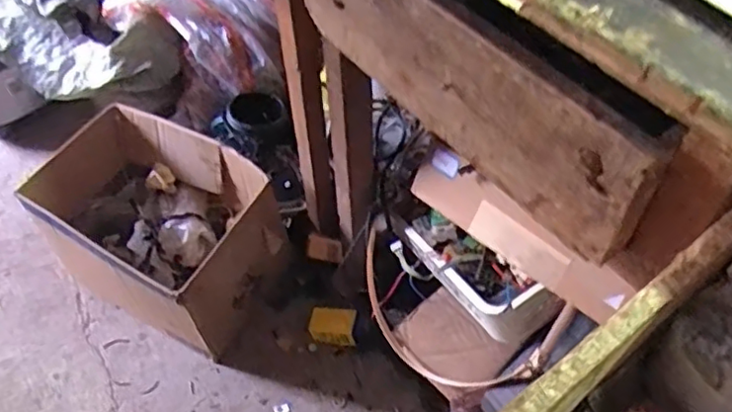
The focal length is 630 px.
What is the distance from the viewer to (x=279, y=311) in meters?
1.190

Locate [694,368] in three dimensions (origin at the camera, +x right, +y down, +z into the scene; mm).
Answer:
(196, 96, 374)

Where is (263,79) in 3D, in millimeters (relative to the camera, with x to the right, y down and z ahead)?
(-218, -268, 1336)

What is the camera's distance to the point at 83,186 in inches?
44.05

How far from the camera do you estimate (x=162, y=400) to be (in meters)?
1.067

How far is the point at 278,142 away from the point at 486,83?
834 mm

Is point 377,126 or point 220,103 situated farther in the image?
point 220,103

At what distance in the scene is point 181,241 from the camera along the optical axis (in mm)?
1088

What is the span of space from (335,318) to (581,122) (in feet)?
2.444

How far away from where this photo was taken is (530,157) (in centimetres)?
48.9

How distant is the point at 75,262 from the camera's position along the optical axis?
48.26 inches

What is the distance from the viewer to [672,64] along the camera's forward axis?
1.076 feet

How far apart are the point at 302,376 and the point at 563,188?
709 mm

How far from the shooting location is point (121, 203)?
1143 mm

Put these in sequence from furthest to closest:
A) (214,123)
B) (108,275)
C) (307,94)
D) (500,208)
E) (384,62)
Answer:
1. (214,123)
2. (108,275)
3. (307,94)
4. (500,208)
5. (384,62)

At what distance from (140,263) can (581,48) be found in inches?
34.61

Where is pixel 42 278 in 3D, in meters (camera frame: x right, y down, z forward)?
(-0.607, 0.135, 1.194)

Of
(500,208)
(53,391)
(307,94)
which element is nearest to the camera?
(500,208)

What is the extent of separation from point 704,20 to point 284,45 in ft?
2.033

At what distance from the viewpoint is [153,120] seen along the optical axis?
110.2 centimetres

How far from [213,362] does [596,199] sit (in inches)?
32.36

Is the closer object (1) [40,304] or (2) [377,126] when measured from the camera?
(2) [377,126]
